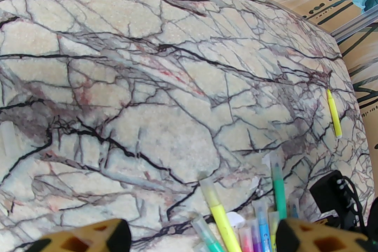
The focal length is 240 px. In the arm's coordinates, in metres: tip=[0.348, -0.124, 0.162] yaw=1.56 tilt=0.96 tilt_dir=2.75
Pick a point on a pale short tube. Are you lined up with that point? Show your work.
Pale short tube: pixel (7, 137)
Where the gripper would land, going straight down: (120, 211)
Gap right in the image ≈ -0.132 m
Gap up in the image ≈ 0.054 m
Image right, in the arm's axes = (cos(yaw), sin(yaw)) = (cos(1.56), sin(1.56)) = (0.011, 1.000)
Image up, in the arm's axes = (-sin(yaw), cos(yaw)) = (-1.000, 0.011)
Move = gap right × image right + gap up × image up = -0.132 × (0.011, 1.000) + 0.054 × (-1.000, 0.011) = (-0.055, -0.131) m
Target = tip + move = (0.348, -0.124) + (-0.055, -0.131) = (0.293, -0.255) m
Length of the move = √((-0.055)² + (-0.131)²) = 0.142 m
Lined up (within 0.02 m)? 0.142 ≥ 0.02, so no
